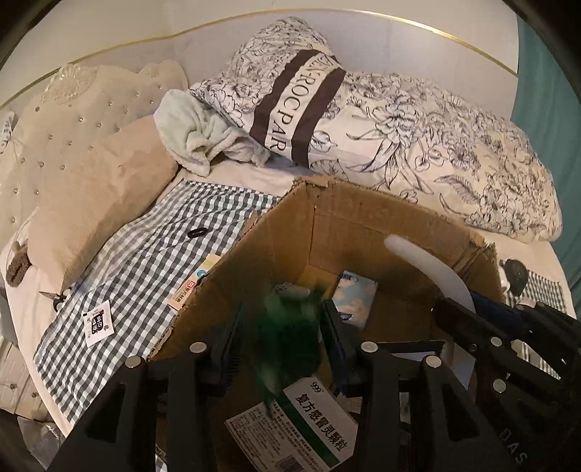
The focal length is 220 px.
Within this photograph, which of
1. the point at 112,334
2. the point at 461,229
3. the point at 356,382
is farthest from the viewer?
the point at 112,334

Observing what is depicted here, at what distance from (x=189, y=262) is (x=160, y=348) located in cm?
24.3

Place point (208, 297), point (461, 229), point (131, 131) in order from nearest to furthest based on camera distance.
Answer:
1. point (208, 297)
2. point (461, 229)
3. point (131, 131)

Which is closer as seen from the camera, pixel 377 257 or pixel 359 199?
pixel 359 199

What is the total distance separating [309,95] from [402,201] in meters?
0.310

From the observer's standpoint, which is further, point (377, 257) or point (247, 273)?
point (377, 257)

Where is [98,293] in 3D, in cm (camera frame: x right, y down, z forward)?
(-30.0, 7.3, 27.2)

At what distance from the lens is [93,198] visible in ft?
1.062

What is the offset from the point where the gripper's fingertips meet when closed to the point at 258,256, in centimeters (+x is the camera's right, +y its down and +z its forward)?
(-2.0, -2.9, 6.4)

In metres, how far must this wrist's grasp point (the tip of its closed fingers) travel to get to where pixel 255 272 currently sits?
0.073

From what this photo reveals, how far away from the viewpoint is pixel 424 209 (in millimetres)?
188

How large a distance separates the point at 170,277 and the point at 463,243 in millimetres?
391

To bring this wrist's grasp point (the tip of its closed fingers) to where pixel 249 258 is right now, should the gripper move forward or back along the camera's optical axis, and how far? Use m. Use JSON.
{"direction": "forward", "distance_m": 0.052}

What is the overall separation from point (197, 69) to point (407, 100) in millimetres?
1374

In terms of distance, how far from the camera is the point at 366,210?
0.224m

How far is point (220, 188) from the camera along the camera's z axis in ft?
1.558

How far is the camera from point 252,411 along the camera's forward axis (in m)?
0.127

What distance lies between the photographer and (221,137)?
50.3 centimetres

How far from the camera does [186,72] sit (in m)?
1.072

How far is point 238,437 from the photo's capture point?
0.112 m

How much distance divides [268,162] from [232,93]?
20.5 centimetres

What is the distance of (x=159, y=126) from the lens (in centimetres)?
46.3

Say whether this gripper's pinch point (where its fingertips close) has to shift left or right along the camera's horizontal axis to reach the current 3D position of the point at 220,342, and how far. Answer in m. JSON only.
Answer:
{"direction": "left", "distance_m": 0.024}

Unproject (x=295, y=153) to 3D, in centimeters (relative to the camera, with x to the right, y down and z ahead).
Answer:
(2.7, -19.2, 41.9)

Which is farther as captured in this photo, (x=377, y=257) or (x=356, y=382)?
(x=377, y=257)

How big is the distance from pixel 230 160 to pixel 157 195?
238mm

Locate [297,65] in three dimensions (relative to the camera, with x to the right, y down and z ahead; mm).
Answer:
(35, -398, 365)
